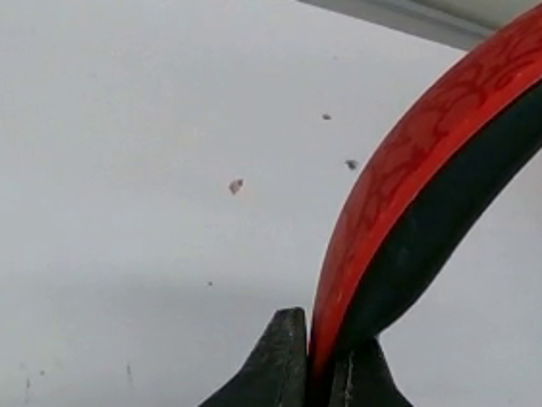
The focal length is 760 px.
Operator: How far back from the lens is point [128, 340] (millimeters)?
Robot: It's 511 mm away.
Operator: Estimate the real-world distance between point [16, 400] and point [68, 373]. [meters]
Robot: approx 0.034 m
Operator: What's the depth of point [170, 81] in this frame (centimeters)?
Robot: 58.2 cm.
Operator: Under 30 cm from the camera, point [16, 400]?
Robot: nope
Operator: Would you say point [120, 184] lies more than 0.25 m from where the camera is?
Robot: yep
